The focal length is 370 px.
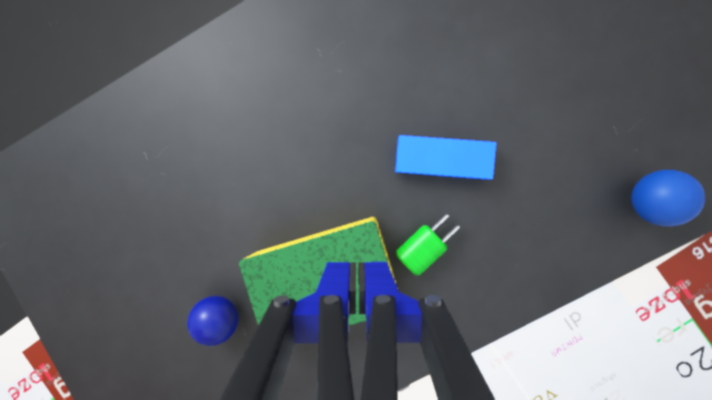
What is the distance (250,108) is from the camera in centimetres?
32.4

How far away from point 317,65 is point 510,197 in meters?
0.197

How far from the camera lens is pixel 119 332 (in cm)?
33.9

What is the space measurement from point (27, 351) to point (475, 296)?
1.354ft

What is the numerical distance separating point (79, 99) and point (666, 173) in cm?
138.6

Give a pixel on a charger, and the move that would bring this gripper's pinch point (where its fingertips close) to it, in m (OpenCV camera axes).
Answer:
[423,248], offset (0.053, 0.010, 0.150)

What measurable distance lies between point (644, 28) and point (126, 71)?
4.084 ft

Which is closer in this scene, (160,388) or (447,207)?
(447,207)

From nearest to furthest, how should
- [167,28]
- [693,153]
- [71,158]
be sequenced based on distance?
[693,153] → [71,158] → [167,28]

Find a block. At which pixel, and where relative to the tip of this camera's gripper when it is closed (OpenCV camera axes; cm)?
(445, 157), offset (7.0, -6.3, 14.8)

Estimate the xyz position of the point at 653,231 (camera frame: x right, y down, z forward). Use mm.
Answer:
(244, 26, 306)

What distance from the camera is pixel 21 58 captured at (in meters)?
1.129

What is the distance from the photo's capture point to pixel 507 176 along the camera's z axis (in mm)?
312

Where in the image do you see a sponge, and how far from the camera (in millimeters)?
(308, 263), 286 millimeters

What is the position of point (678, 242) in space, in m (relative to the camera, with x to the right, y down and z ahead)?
(0.263, 0.035, 0.305)

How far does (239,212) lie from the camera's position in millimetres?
328

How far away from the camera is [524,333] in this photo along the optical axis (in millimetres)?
316

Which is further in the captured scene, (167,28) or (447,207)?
(167,28)

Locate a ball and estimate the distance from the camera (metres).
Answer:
(213, 320), 0.294 metres

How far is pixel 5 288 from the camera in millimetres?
1159

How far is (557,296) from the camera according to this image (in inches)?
12.31
